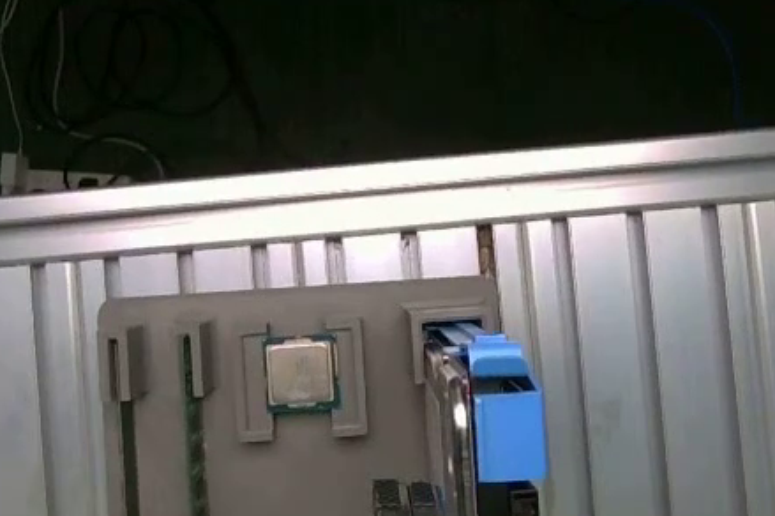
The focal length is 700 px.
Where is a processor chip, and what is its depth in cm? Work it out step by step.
Pixel: (300, 363)
Endpoints: (299, 338), (303, 411)
Span in pixels = sqrt((303 - 299)^2 + (411 - 338)^2) = 73 px
Real span: about 3.6 cm
Distance = focal length * real span / span in pixels = 700 * 3.6 / 73 = 34.5 cm
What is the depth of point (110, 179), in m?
1.210
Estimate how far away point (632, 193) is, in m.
0.370
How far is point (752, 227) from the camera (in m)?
0.369
